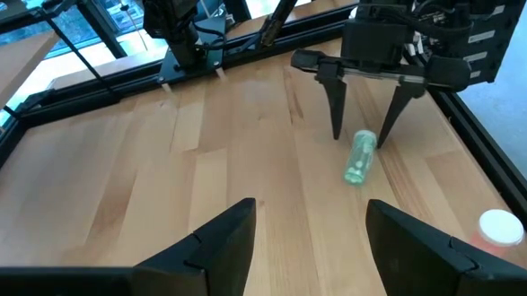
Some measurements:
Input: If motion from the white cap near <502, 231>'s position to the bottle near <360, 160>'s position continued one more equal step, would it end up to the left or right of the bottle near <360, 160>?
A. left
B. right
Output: A
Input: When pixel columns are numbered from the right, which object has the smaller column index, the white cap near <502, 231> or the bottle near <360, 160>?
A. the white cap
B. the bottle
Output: A
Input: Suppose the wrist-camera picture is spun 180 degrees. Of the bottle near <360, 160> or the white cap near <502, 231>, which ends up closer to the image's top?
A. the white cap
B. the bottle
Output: A
